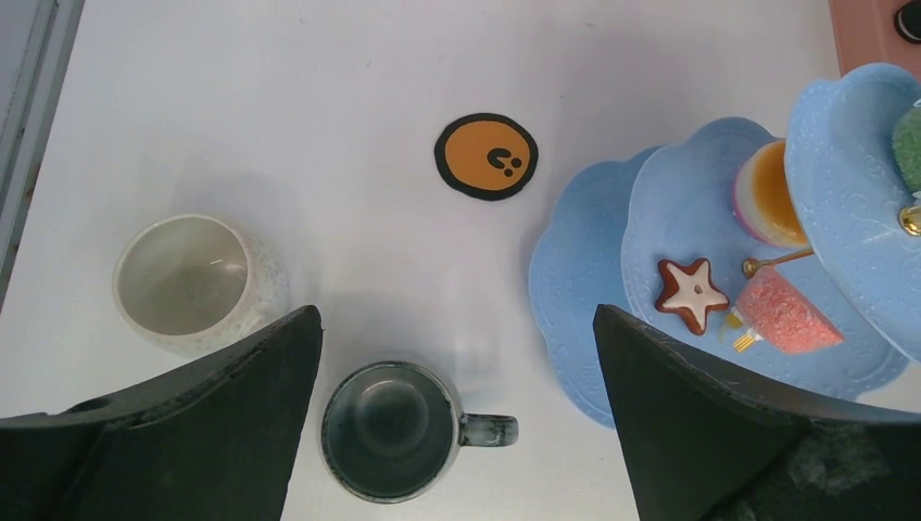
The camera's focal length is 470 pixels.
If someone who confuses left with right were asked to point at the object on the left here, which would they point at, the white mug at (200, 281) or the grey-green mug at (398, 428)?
The grey-green mug

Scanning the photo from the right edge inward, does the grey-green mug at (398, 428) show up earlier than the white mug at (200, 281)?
Yes

